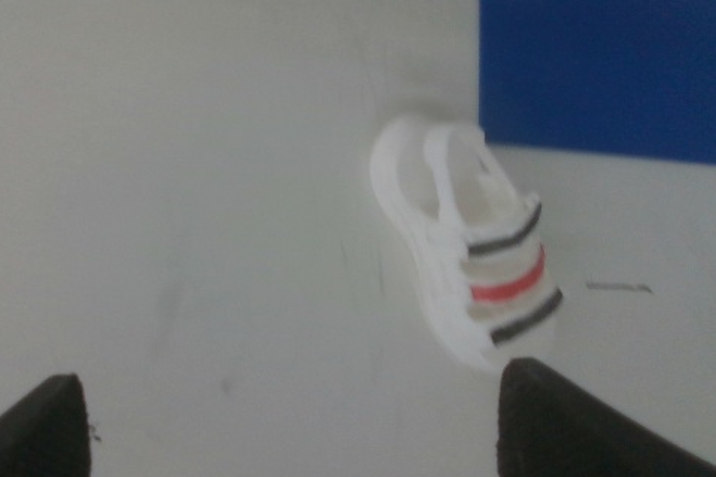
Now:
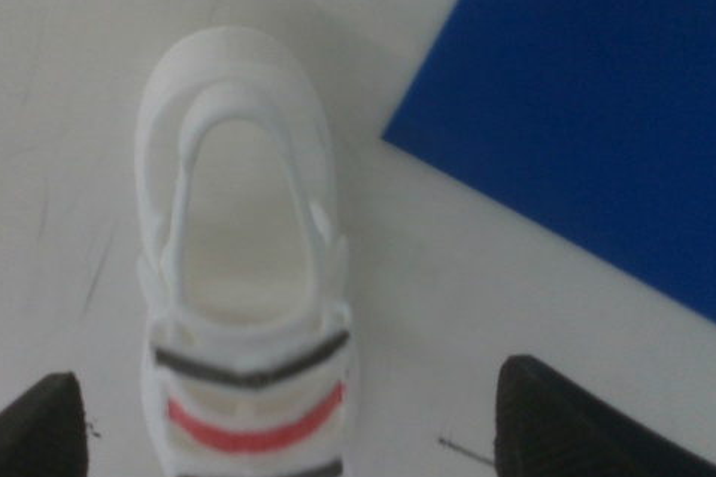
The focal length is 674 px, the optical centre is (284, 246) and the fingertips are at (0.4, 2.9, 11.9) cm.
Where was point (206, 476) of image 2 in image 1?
[504, 324]
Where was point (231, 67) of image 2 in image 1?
[426, 126]
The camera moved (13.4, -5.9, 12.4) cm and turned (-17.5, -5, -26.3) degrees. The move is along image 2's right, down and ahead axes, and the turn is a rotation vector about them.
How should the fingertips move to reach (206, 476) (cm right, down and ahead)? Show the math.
Match in image 1: (504, 324)
Lens distortion: small
Without the rotation = (504, 324) rotated by (17.5, 5, 26.3) degrees = (554, 229)
Shift in x = 554 - 206 = 348 px
Pixels from centre = 554 - 284 = 270 px
Depth = (focal length · move right - pixels from centre · move ahead) / shift = (674 · 13.4 - 270 · 12.4) / 348 = (9031.6 - 3348) / 348 = 5683.6 / 348 = 16.3 cm
Right of the camera = (x - centre x) · depth / focal length = (206 - 284) · 16.3 / 674 = -1.9 cm
Down from the camera = (y - centre y) · depth / focal length = (476 - 246) · 16.3 / 674 = 5.6 cm
From the fingertips = (right, down, depth) - fingertips = (-1.9, 5.6, 16.3) - (0.4, 2.9, 11.9) = (-2.3, 2.7, 4.4) cm
Between the fingers? no
